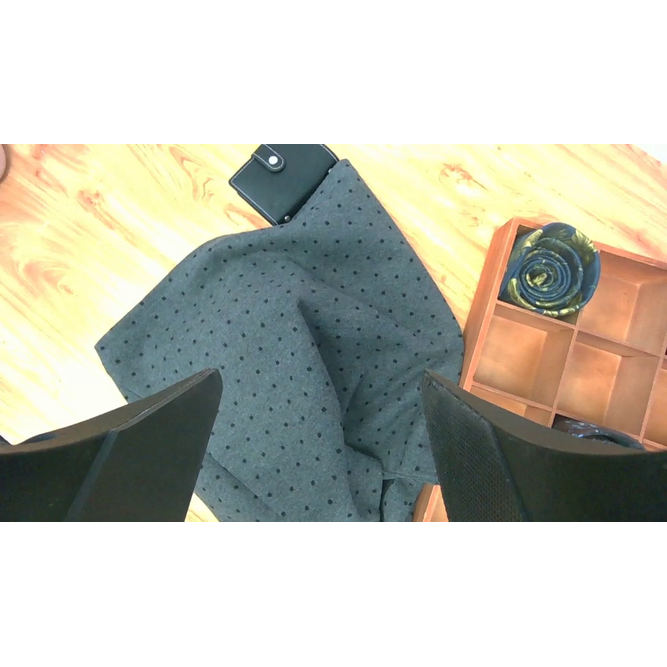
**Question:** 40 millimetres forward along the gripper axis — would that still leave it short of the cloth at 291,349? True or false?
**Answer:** True

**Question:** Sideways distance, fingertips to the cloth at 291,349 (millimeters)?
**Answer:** left 29

